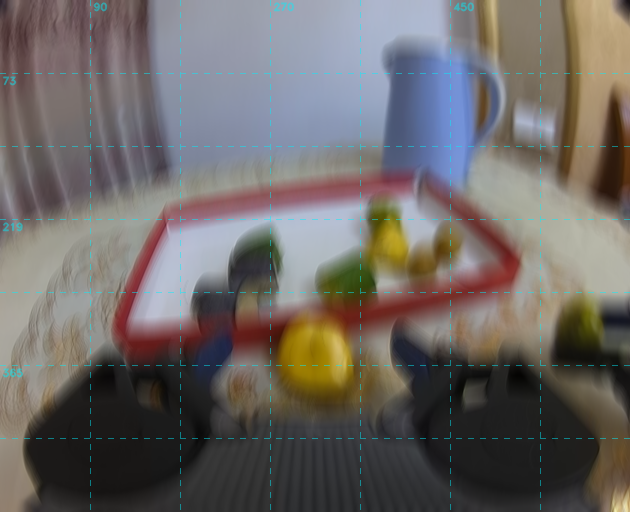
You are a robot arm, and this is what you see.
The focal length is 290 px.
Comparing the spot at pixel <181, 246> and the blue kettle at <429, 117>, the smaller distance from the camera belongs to the spot at pixel <181, 246>.
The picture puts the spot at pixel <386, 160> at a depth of 18.4 inches.
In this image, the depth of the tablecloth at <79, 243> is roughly 13.2 inches.
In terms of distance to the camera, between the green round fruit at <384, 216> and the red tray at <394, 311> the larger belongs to the green round fruit.
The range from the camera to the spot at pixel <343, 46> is 32.1 inches.
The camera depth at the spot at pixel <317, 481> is 1.7 inches.
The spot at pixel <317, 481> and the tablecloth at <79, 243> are 18.0 inches apart.
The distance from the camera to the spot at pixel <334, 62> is 33.8 inches.
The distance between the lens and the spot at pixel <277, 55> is 34.3 inches.
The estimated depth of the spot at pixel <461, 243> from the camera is 9.7 inches.
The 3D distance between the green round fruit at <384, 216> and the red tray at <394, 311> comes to 4.8 inches.
